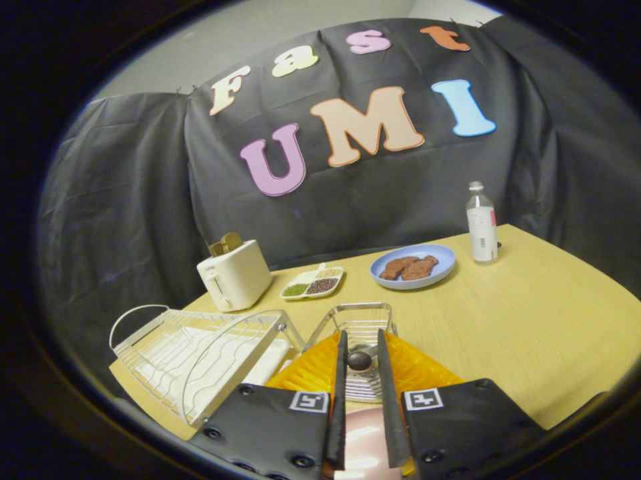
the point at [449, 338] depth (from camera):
9.1 inches.
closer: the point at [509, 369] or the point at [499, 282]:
The point at [509, 369].
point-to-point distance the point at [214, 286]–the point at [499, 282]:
25.3 inches.
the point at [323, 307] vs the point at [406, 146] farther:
The point at [406, 146].
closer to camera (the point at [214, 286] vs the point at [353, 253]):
The point at [214, 286].
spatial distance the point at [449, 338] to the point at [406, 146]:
26.7 inches.
